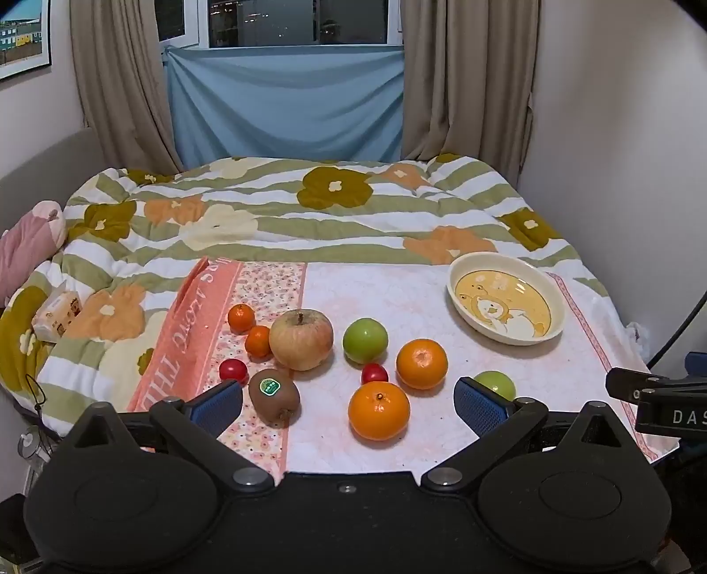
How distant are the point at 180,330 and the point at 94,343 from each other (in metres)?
0.44

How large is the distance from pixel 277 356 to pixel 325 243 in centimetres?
59.3

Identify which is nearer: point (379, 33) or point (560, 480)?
point (560, 480)

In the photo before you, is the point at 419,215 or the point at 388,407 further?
the point at 419,215

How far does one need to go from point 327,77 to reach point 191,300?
4.481ft

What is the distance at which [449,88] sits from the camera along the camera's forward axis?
1085 millimetres

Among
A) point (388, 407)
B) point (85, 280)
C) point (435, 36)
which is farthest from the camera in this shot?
point (435, 36)

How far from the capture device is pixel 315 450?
0.31 meters

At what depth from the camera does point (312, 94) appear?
1330 mm

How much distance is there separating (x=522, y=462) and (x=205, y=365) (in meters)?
0.39

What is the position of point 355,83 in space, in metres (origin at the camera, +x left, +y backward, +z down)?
(-0.037, -1.310, -1.063)

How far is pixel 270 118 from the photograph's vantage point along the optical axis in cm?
138.5

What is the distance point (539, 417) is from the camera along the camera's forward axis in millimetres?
83

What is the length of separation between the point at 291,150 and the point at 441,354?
1475 mm

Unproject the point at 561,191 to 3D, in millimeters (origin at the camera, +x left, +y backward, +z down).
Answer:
(-912, -1133, -495)

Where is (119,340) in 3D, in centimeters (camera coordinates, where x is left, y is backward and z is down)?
(53.5, -63.6, 7.8)

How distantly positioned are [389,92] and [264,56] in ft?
2.06

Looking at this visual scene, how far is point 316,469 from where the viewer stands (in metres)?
0.29

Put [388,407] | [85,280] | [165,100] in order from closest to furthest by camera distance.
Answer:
[388,407]
[85,280]
[165,100]

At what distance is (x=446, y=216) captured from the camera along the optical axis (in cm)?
98.9

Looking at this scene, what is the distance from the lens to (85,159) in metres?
1.02

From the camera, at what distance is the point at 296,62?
47.59 inches
